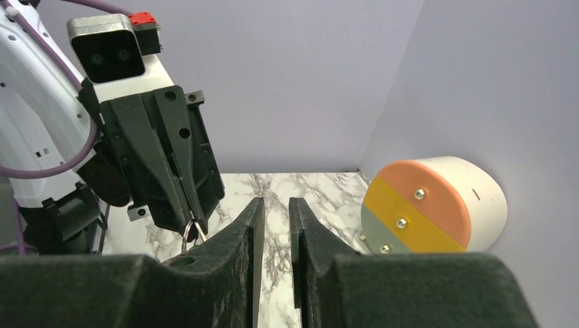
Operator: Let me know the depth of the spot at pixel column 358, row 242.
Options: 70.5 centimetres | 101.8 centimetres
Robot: 70.5 centimetres
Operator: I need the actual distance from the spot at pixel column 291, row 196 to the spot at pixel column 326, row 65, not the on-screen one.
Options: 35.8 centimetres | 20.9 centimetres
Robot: 35.8 centimetres
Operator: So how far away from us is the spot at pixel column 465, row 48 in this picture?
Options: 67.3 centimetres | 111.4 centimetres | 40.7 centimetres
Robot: 67.3 centimetres
